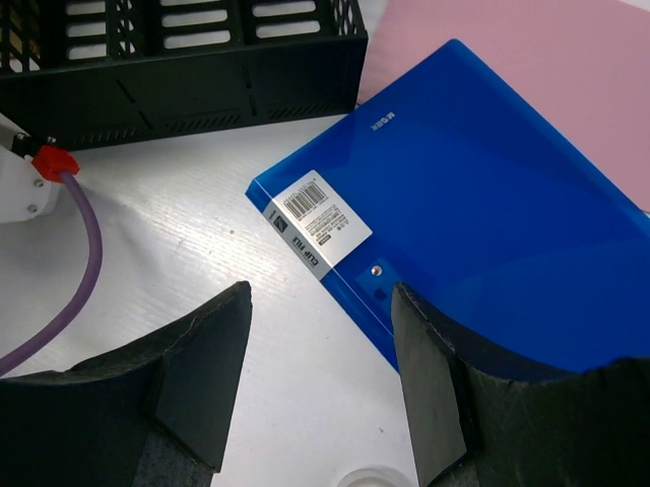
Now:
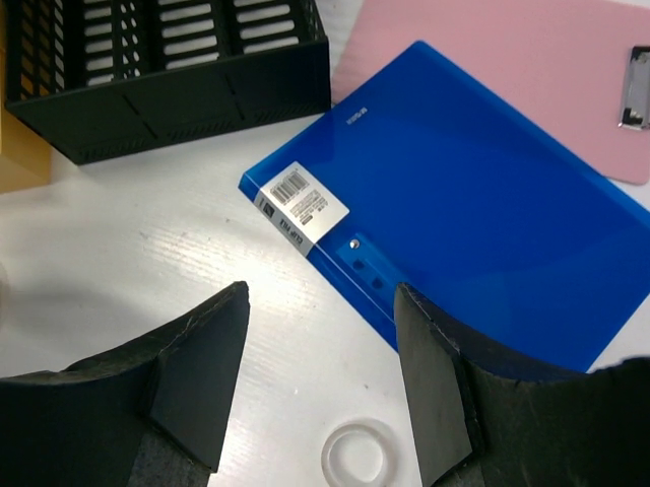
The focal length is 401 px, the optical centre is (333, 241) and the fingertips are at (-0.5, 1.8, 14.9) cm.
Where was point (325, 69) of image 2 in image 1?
[358, 66]
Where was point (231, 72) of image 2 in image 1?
[249, 63]
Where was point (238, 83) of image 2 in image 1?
[255, 76]
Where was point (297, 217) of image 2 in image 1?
[313, 236]
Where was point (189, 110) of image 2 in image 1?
[194, 101]
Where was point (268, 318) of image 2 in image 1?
[275, 348]
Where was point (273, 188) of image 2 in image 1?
[287, 199]
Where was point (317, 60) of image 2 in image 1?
[351, 56]
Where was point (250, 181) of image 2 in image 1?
[260, 188]
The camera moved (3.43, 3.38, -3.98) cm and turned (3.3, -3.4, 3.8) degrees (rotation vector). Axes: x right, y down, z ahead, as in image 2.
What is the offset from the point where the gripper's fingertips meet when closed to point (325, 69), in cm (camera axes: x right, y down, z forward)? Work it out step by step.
Match in image 1: (358, 66)
Lens distortion: small
Without the rotation = (358, 66) rotated by (-3.3, 3.4, -3.8) degrees = (370, 90)
Shift in x = 370 − 325 = 45 px
Pixels from centre = 370 − 333 = 37 px
Depth = (focal length × move right − pixels from centre × move ahead) ÷ shift = (401 × 3.43 − 37 × (-3.98)) ÷ 45 = (1375.43 − (-147.26)) ÷ 45 = 1522.69 ÷ 45 = 33.8 cm
Right of the camera = (x − centre x) × depth ÷ focal length = (325 − 333) × 33.8 ÷ 401 = -0.7 cm
Down from the camera = (y − centre y) × depth ÷ focal length = (69 − 241) × 33.8 ÷ 401 = -14.5 cm
From the fingertips = (right, down, depth) − fingertips = (-0.7, -14.5, 33.8) − (-0.5, 1.8, 14.9) = (-0.2, -16.3, 18.9) cm
Would the fingertips close on that exact spot? no
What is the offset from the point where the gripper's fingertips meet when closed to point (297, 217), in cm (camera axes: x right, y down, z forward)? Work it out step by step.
Match in image 1: (313, 236)
Lens distortion: small
Without the rotation = (313, 236) rotated by (-3.3, 3.4, -3.8) degrees = (337, 260)
Shift in y = 260 − 217 = 43 px
Pixels from centre = 260 − 241 = 19 px
Depth = (focal length × move down − pixels from centre × move ahead) ÷ shift = (401 × 3.38 − 19 × (-3.98)) ÷ 43 = (1355.38 − (-75.62)) ÷ 43 = 1431 ÷ 43 = 33.3 cm
Right of the camera = (x − centre x) × depth ÷ focal length = (297 − 333) × 33.3 ÷ 401 = -3.0 cm
Down from the camera = (y − centre y) × depth ÷ focal length = (217 − 241) × 33.3 ÷ 401 = -2.0 cm
From the fingertips = (right, down, depth) − fingertips = (-3.0, -2.0, 33.3) − (-0.5, 1.8, 14.9) = (-2.5, -3.8, 18.4) cm
Would the fingertips close on that exact spot? no
